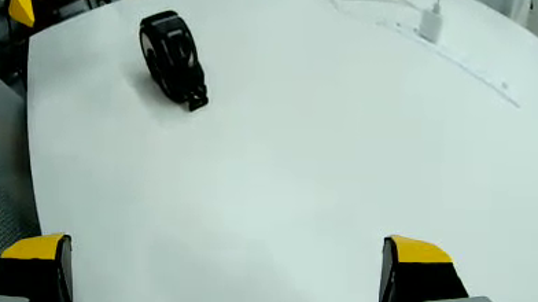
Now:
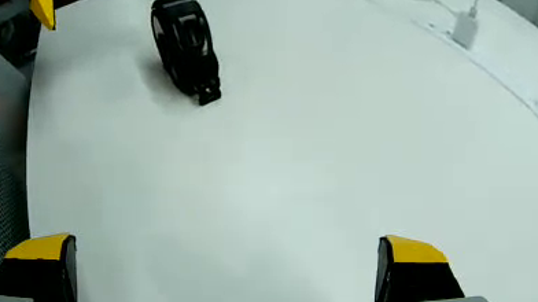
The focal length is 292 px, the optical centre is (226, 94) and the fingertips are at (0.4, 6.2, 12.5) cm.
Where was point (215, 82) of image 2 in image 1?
[202, 89]
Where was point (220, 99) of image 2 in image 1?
[208, 105]
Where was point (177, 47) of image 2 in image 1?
[167, 61]
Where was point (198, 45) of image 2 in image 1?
[185, 57]
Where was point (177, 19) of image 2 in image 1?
[166, 35]
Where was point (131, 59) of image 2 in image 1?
[120, 73]
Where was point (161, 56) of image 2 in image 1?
[149, 69]
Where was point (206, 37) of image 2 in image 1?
[192, 50]
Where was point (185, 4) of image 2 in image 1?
[172, 21]
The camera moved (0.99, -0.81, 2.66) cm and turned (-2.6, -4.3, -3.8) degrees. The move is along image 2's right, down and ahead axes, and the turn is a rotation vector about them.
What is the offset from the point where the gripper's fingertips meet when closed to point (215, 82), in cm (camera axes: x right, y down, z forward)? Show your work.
Match in image 1: (202, 89)
Lens distortion: small
Without the rotation = (202, 89) rotated by (2.6, 4.3, 3.8) degrees = (225, 75)
Shift in x = 225 − 215 = 10 px
Pixels from centre = 225 − 226 = -1 px
Depth = (focal length × move right − pixels from centre × move ahead) ÷ shift = (292 × 0.99 − (-1) × 2.66) ÷ 10 = (289.08 − (-2.66)) ÷ 10 = 291.74 ÷ 10 = 29.2 cm
Right of the camera = (x − centre x) × depth ÷ focal length = (215 − 226) × 29.2 ÷ 292 = -1.1 cm
Down from the camera = (y − centre y) × depth ÷ focal length = (82 − 94) × 29.2 ÷ 292 = -1.2 cm
Offset = (right, down, depth) − fingertips = (-1.1, -1.2, 29.2) − (0.4, 6.2, 12.5) = (-1.5, -7.4, 16.7) cm
If I closed now, would that point be between the fingertips? no
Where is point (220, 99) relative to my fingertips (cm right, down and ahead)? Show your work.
Match in image 1: (208, 105)
Lens distortion: small
Without the rotation = (208, 105) rotated by (2.6, 4.3, 3.8) degrees = (230, 91)
Shift in x = 230 − 220 = 10 px
Pixels from centre = 230 − 226 = 4 px
Depth = (focal length × move right − pixels from centre × move ahead) ÷ shift = (292 × 0.99 − 4 × 2.66) ÷ 10 = (289.08 − 10.64) ÷ 10 = 278.44 ÷ 10 = 27.8 cm
Right of the camera = (x − centre x) × depth ÷ focal length = (220 − 226) × 27.8 ÷ 292 = -0.6 cm
Down from the camera = (y − centre y) × depth ÷ focal length = (99 − 94) × 27.8 ÷ 292 = 0.5 cm
Offset = (right, down, depth) − fingertips = (-0.6, 0.5, 27.8) − (0.4, 6.2, 12.5) = (-1.0, -5.7, 15.3) cm
If I closed now, would that point be between the fingertips? no
